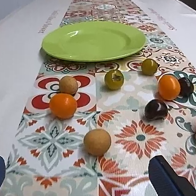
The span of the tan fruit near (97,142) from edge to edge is 2.7 centimetres.
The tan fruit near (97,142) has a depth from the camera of 17.8 centimetres.
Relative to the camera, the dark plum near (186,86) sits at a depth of 22.9 centimetres.
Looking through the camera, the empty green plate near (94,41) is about 39.3 centimetres away.
